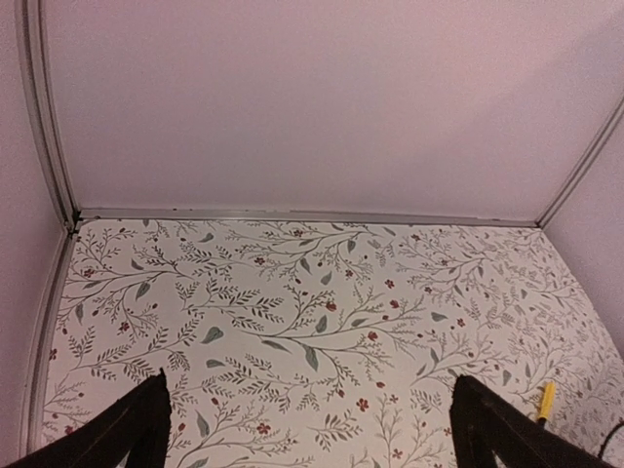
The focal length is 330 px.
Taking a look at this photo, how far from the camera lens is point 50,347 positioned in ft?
1.034

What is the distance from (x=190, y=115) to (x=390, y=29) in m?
0.307

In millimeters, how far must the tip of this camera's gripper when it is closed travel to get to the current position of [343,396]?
330

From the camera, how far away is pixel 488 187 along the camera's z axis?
0.690 meters

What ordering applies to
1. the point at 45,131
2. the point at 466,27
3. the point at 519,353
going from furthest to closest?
the point at 519,353 > the point at 466,27 > the point at 45,131

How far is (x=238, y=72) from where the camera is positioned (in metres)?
0.405

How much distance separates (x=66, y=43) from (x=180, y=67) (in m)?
0.166

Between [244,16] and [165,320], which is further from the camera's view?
[165,320]

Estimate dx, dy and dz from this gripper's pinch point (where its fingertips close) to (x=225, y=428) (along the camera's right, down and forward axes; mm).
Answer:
(-94, 170, 226)

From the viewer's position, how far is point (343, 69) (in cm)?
43.3

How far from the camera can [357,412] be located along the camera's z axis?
36.8cm

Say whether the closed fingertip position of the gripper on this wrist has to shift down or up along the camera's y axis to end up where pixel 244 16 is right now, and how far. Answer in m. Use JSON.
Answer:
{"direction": "up", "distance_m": 0.318}

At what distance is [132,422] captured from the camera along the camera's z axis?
0.069 meters

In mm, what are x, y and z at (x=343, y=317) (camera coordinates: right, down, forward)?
(49, 125, 465)

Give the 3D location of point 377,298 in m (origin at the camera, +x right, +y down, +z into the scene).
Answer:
(0.107, 0.107, 0.505)

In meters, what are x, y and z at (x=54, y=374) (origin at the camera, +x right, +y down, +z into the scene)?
(-0.308, 0.175, 0.294)

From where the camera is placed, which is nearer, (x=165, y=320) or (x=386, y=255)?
(x=165, y=320)

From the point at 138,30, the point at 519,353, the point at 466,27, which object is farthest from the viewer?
the point at 519,353

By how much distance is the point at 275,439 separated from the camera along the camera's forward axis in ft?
1.066

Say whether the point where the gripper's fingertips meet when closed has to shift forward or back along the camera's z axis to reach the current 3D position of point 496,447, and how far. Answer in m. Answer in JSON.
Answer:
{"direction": "back", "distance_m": 0.031}

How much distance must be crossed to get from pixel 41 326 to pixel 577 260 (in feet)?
3.929

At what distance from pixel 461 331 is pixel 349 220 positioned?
0.934 ft

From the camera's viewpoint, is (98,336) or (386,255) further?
(386,255)

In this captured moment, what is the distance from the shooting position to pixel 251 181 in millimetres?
545

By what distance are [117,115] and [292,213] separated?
33.7 cm

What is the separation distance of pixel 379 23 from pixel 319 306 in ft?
1.341

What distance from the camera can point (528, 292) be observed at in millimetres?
602
